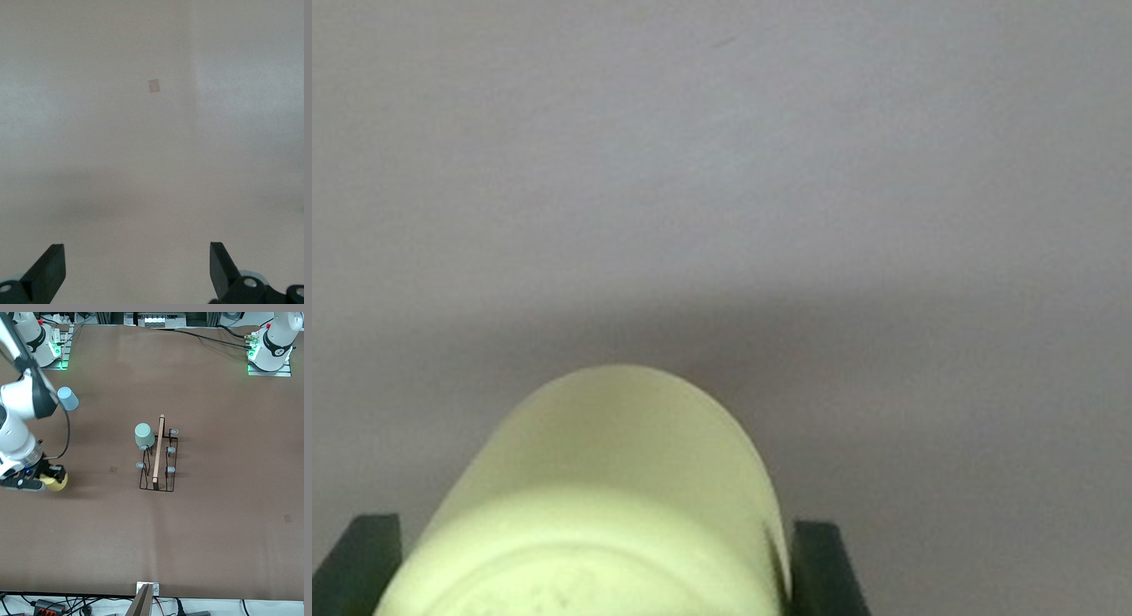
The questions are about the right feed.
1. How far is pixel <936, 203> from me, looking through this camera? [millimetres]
about 329 mm
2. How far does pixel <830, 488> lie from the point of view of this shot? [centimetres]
about 33.7 cm
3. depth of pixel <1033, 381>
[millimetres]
about 335 mm
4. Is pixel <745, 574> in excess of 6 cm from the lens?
yes
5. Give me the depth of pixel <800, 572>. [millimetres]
about 141 mm
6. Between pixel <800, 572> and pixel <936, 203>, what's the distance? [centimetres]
about 21.0 cm
